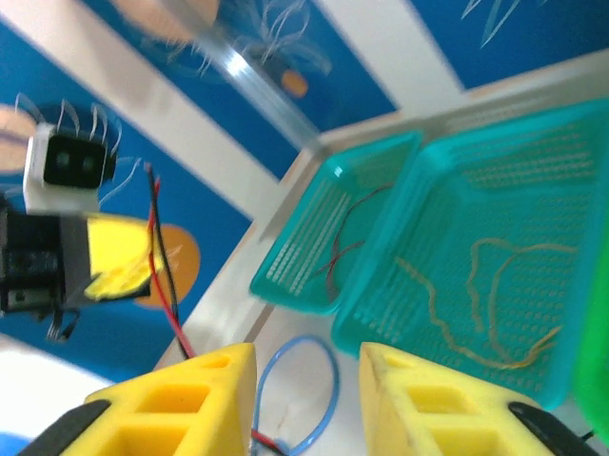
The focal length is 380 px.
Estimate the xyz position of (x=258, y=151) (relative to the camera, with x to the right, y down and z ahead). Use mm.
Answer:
(-98, -170, 832)

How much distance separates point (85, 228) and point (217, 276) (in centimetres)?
57.0

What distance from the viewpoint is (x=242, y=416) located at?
7.9 cm

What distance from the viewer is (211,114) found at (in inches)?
30.41

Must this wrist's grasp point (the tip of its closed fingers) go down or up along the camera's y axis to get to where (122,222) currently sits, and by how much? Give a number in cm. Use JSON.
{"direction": "up", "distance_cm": 3.7}

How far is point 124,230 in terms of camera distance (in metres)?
0.230

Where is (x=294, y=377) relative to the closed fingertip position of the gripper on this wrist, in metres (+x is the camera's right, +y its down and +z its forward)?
(-0.015, 0.218, 0.531)

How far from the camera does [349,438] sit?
485mm

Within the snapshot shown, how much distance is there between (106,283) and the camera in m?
0.237

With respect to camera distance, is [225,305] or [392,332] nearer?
[392,332]

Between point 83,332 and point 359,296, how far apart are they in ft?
1.644

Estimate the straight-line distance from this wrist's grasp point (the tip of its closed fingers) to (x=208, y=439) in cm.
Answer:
4.1

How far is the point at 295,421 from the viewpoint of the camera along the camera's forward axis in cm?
56.6

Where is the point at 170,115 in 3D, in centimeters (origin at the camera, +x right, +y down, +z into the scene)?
(-25.8, -22.1, 72.9)

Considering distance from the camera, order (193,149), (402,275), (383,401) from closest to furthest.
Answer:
(383,401), (402,275), (193,149)

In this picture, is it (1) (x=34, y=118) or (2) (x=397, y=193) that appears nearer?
(2) (x=397, y=193)

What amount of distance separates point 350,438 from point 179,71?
0.705m

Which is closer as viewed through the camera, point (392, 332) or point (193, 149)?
point (392, 332)

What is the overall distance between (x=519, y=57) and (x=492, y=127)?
0.089m

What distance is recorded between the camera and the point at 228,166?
0.797m

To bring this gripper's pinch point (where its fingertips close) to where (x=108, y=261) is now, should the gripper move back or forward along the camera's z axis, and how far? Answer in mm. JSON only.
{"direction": "forward", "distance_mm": 132}

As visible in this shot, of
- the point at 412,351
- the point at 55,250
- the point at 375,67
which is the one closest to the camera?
the point at 55,250

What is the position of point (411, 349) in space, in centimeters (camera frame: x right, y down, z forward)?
(14.5, 16.2, 49.7)

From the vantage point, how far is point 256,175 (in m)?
0.832

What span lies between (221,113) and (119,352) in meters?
0.512

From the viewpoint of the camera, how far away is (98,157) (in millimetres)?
284

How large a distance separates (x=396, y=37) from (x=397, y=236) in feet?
0.948
